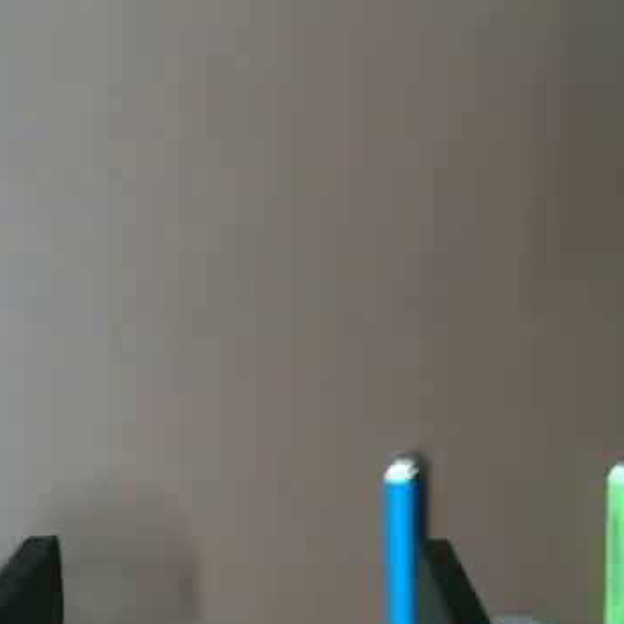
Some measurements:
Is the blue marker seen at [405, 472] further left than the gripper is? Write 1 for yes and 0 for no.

0

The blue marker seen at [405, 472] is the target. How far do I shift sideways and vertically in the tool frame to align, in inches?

2.9 right / 2.1 down

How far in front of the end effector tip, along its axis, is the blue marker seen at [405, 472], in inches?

8.0

